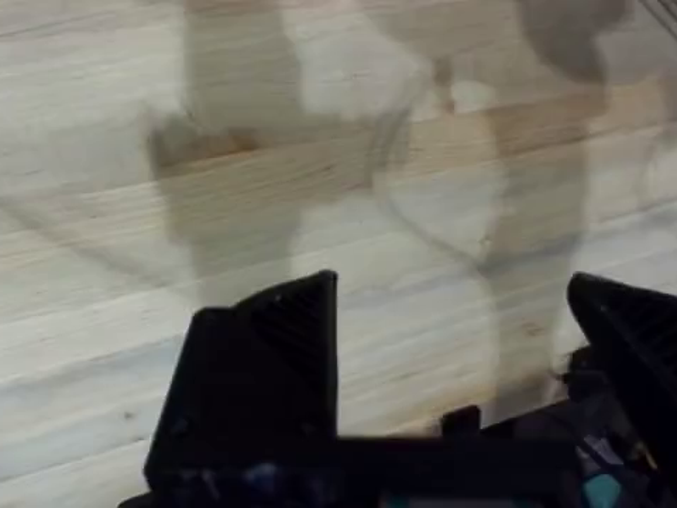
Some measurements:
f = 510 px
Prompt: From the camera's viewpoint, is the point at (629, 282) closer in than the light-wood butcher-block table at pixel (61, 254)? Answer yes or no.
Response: no

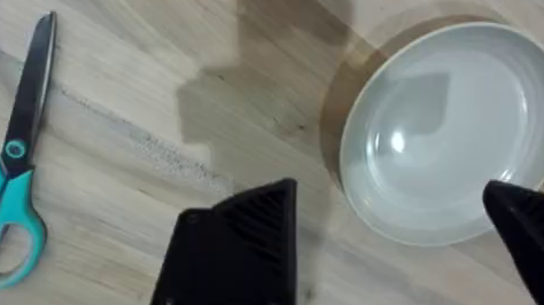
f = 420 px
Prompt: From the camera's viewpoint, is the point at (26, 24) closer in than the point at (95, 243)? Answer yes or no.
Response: yes

